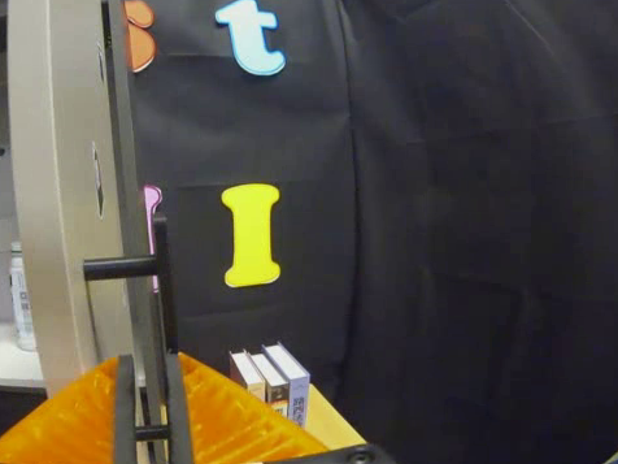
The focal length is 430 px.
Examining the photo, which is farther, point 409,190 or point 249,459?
point 409,190

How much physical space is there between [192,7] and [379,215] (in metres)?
0.866

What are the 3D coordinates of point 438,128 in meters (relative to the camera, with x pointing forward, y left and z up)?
(1.024, -0.353, 0.277)

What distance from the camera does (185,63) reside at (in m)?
0.978

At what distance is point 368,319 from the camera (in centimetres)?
128.5

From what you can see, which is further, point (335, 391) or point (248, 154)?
point (335, 391)

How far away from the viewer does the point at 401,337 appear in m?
1.189

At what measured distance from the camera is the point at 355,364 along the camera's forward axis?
51.69 inches

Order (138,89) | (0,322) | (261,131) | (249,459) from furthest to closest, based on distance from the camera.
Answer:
(261,131), (138,89), (0,322), (249,459)

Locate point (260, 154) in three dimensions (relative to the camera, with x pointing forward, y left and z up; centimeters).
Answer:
(111.0, 12.9, 23.9)

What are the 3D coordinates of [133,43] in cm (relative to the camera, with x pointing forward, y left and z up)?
(90.6, 43.0, 56.0)

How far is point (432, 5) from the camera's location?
0.925 meters

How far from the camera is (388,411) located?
3.887 ft

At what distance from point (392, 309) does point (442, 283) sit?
0.213 meters

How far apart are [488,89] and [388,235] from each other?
0.550 metres

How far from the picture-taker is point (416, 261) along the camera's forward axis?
1147 millimetres

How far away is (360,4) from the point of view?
1166 millimetres

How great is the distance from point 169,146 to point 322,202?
1.572ft

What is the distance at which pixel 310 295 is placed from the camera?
4.051 ft

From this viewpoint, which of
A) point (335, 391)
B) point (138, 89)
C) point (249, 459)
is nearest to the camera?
point (249, 459)

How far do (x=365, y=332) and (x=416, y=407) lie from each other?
1.080 ft

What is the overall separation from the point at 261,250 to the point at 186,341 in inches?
13.65
